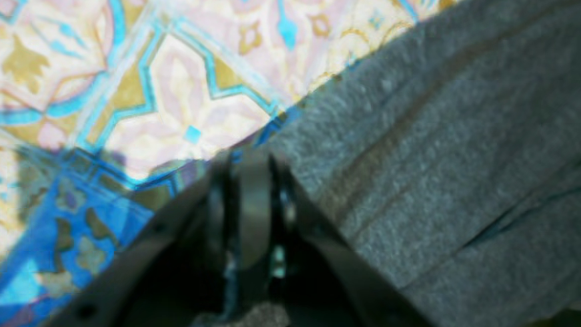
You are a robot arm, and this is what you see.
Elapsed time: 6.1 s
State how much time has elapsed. The elapsed time is 6.1 seconds.
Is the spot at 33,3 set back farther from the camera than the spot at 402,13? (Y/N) N.
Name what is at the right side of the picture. A crumpled dark grey cloth.
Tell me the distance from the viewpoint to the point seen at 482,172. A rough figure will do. About 0.23 metres.
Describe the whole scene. A wrinkled, dark grey cloth lies across a colourful patterned surface that looks like printed fabric. The pattern has pale, blue and tan geometric and floral shapes. A blurry black gripper reaches in from the bottom edge.
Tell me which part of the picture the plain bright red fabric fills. The plain fabric is dark grey, not red.
